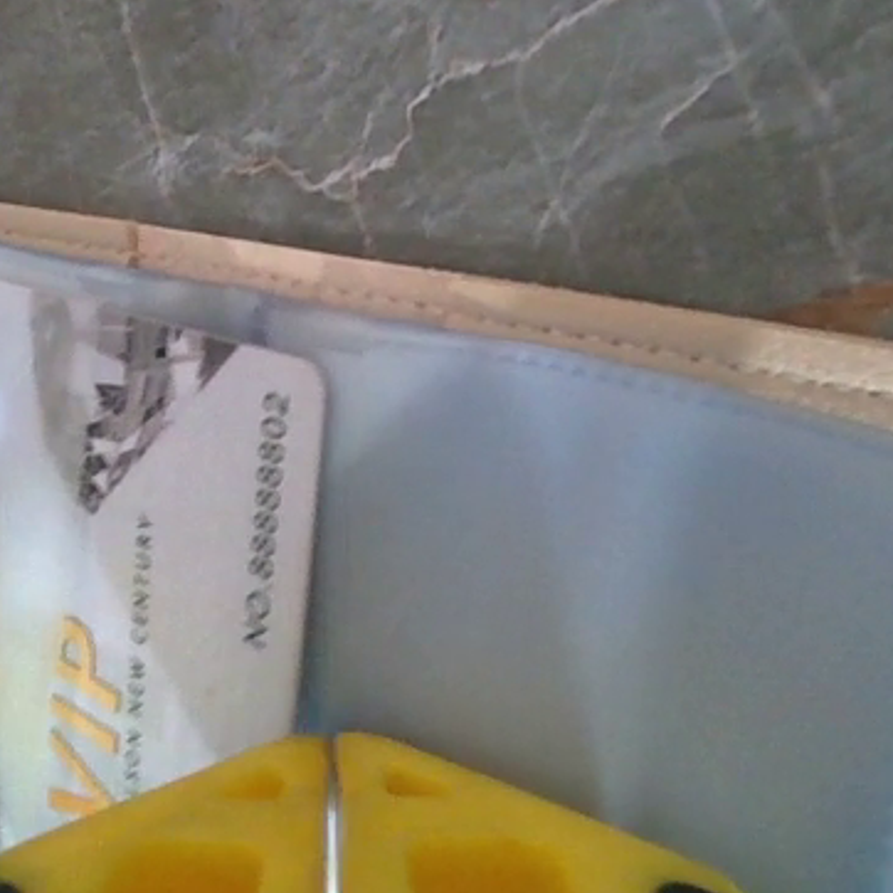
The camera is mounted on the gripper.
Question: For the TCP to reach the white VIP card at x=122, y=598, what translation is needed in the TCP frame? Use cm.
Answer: 2.3 centimetres left; 1.0 centimetres up; 1.6 centimetres forward

